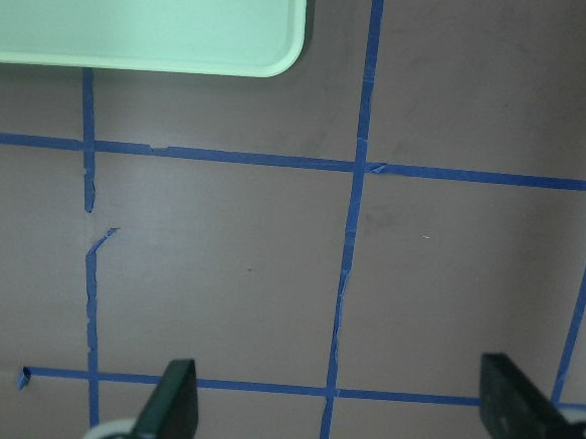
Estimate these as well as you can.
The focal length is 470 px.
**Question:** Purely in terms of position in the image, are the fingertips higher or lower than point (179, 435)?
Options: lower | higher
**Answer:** higher

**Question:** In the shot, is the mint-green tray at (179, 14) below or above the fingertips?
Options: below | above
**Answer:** above

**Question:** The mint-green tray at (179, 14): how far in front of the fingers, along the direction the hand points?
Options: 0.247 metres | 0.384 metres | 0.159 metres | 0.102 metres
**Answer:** 0.247 metres

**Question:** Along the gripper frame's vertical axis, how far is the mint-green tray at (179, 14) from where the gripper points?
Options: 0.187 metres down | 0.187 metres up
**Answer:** 0.187 metres up

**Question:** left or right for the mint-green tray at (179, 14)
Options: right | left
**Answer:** left

